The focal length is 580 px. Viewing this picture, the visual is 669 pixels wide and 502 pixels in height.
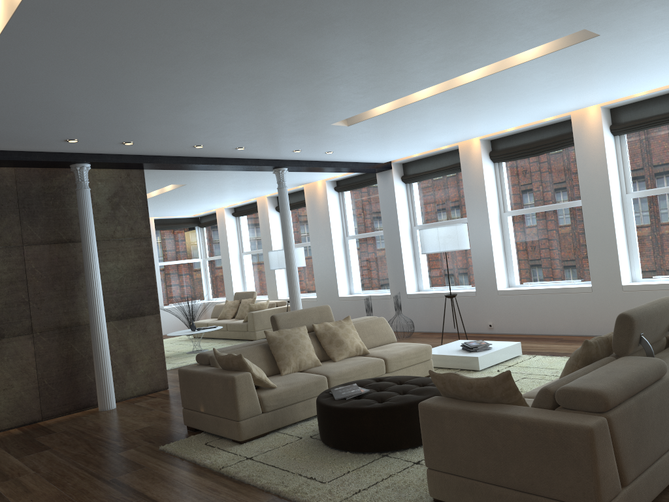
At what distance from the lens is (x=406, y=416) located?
4175 millimetres

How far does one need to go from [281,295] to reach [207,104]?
8.15 meters

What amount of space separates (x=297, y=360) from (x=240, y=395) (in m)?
1.00

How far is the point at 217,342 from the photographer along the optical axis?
11746 mm

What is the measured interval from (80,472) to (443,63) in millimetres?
4480

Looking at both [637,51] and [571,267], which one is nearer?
[637,51]

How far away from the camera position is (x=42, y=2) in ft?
10.2

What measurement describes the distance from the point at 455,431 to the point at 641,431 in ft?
3.00

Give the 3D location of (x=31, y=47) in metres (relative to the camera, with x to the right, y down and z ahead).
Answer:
(-1.91, -1.28, 3.65)

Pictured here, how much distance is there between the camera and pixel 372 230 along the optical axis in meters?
11.2

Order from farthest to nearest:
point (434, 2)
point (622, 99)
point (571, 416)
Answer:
point (622, 99), point (434, 2), point (571, 416)

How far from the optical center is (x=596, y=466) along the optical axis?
2565 millimetres

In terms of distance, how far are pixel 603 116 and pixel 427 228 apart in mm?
2697

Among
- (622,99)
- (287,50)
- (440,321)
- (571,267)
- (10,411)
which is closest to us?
(287,50)

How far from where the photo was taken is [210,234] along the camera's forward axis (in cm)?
1576

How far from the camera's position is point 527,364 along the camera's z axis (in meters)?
6.50

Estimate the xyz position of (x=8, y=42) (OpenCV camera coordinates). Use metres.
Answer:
(-2.00, -1.27, 3.54)

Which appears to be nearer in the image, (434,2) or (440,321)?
(434,2)

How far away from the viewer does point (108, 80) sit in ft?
14.4

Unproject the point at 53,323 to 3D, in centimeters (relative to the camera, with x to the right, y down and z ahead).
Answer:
(-326, 84, 673)

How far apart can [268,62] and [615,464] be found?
3487 mm

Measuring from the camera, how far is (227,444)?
4808mm
